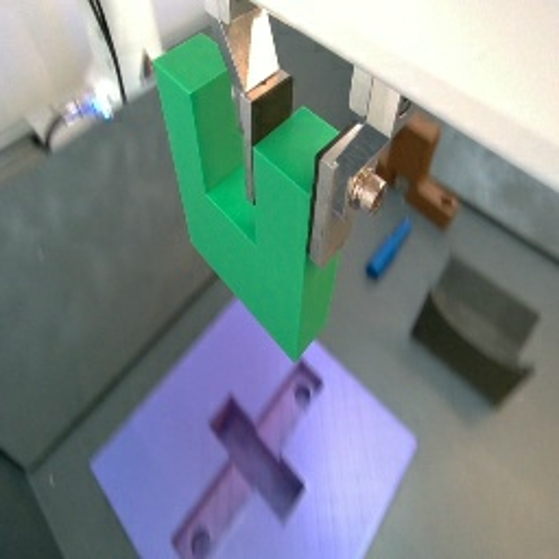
Input: Tell me which of the point at (167, 332) and the point at (453, 424) sits nearer to the lens.
Output: the point at (453, 424)
Input: between the point at (531, 477) and the point at (160, 22) which is further from camera
Output: the point at (160, 22)
Input: The point at (263, 540) — depth?
Output: 30.0 centimeters
Input: Can you estimate how far the point at (531, 477) is from the point at (167, 332)?
Output: 45.0 centimeters
Input: Say the depth of the point at (435, 507).
Output: 36.0 centimeters
Input: Depth to the point at (236, 239), please.
Output: 19.3 centimeters
